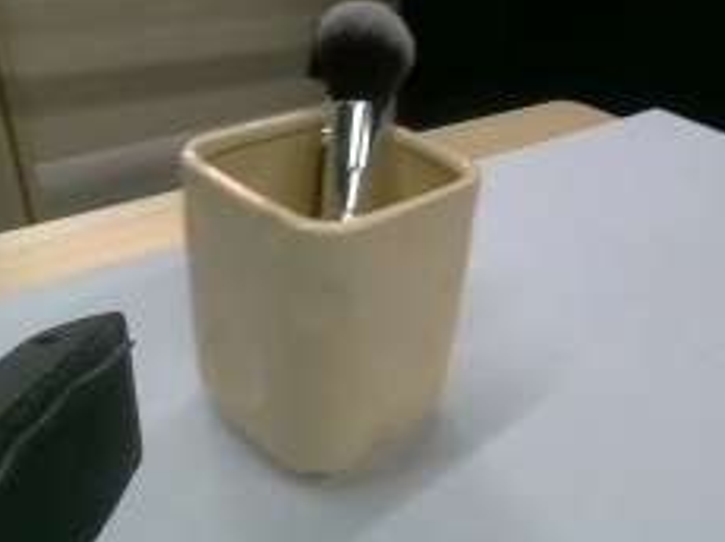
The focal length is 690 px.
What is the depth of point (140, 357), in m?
0.300
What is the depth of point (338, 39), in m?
0.241
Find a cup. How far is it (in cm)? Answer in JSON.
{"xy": [329, 307], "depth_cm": 20.2}
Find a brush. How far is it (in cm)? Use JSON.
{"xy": [360, 89], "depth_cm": 24.4}
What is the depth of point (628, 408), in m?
0.300
